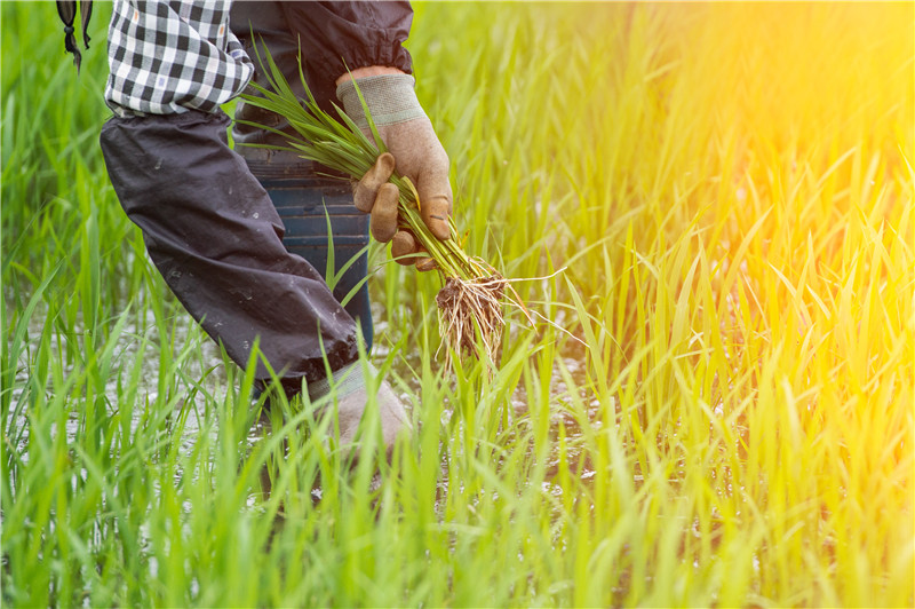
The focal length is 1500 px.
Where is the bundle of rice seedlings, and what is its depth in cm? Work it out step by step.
Location: (353, 160)
Opposite edges: (257, 57), (500, 341)
Size in the image = √((500 − 257)² + (341 − 57)²) = 374 px
Real size ≈ 35.2 cm
Distance from the camera = focal length × real size ÷ size in the image = 1500 × 35.2 ÷ 374 = 141.2 cm
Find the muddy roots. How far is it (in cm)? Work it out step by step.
Location: (472, 314)
Opposite edges: (469, 354), (475, 279)
Size in the image = √((475 − 469)² + (354 − 279)²) = 75 px
Real size ≈ 7.0 cm
Distance from the camera = focal length × real size ÷ size in the image = 1500 × 7.0 ÷ 75 = 140.0 cm
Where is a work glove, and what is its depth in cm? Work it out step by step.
Location: (403, 159)
Opposite edges: (382, 77), (423, 269)
Size in the image = √((423 − 382)² + (269 − 77)²) = 196 px
Real size ≈ 18.4 cm
Distance from the camera = focal length × real size ÷ size in the image = 1500 × 18.4 ÷ 196 = 140.8 cm
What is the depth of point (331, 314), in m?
1.330
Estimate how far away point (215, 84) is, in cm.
128.9
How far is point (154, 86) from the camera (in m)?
1.266
